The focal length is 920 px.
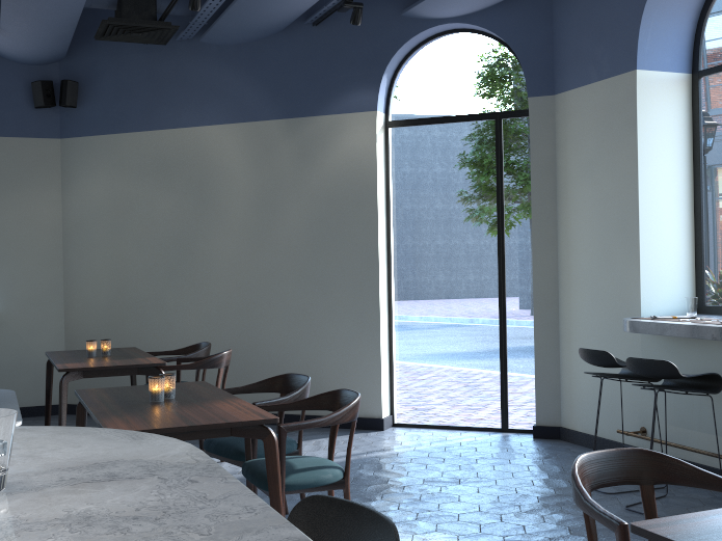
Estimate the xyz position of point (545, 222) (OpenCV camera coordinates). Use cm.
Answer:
(144, -37, 717)

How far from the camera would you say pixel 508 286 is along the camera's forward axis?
24.6ft

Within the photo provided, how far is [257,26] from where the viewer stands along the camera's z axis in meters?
7.62

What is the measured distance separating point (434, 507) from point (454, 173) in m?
3.26

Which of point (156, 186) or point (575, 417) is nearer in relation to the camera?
point (575, 417)

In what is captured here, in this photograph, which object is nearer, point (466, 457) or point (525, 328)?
point (466, 457)

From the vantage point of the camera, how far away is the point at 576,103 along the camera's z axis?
6.87 m

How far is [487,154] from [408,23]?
1262 mm

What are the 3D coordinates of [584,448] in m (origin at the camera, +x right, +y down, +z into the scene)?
(1.65, 1.32, 6.80)

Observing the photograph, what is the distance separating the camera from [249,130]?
26.8ft

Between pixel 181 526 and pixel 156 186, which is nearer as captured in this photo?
pixel 181 526

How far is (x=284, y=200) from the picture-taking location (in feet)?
26.4

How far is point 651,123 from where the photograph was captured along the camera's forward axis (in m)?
6.28

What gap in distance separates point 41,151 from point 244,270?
2.46m

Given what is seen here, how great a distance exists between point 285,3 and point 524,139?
2174 mm

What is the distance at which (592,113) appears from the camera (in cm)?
668

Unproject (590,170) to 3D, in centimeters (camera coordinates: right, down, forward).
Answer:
(168, -73, 672)

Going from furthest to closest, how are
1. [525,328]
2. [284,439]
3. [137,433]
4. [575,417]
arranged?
[525,328] → [575,417] → [284,439] → [137,433]

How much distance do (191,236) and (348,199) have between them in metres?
1.59

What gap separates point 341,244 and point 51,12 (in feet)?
9.59

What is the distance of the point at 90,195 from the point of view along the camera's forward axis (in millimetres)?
8869

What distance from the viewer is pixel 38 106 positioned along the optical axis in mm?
8814

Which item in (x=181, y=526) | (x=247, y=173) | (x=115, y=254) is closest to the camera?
(x=181, y=526)
